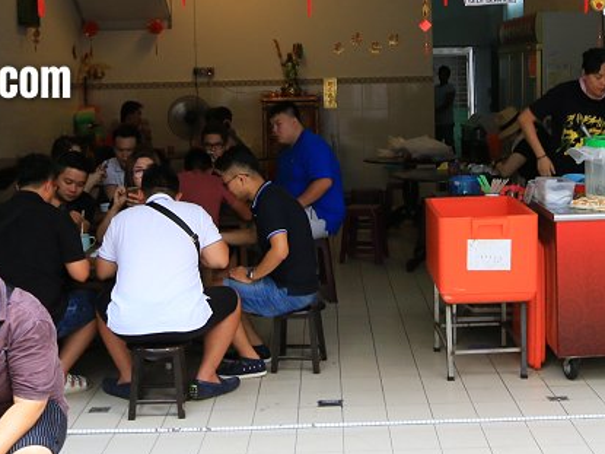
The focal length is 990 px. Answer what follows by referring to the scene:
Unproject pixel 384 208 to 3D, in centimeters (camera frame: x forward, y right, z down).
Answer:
(1020, 84, -21)

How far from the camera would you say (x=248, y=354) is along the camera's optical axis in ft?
19.5

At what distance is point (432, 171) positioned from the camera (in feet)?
32.0

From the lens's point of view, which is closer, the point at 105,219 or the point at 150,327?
the point at 150,327

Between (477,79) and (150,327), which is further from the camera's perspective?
(477,79)

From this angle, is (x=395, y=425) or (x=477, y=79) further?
(x=477, y=79)

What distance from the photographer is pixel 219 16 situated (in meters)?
11.3

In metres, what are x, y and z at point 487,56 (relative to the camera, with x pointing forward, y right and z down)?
(12.51, 2.38, -2.19)

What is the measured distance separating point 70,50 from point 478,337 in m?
6.24

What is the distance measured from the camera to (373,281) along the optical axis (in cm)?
864

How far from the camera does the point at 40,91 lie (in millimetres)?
6905

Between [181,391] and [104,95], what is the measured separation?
6.87 metres

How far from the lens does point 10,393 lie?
3.46 metres

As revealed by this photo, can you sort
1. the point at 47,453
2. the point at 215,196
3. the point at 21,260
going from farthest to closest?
1. the point at 215,196
2. the point at 21,260
3. the point at 47,453

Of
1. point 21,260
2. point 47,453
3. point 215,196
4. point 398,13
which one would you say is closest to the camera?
point 47,453

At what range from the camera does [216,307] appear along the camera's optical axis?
17.6 feet

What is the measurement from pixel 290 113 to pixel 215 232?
159cm

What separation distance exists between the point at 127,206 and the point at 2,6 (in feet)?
13.4

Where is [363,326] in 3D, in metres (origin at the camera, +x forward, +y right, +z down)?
(7.07, 0.43, 0.68)

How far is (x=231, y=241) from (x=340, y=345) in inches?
43.1

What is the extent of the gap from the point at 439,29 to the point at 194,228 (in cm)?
782

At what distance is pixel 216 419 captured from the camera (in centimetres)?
523

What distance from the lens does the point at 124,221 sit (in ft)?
16.6
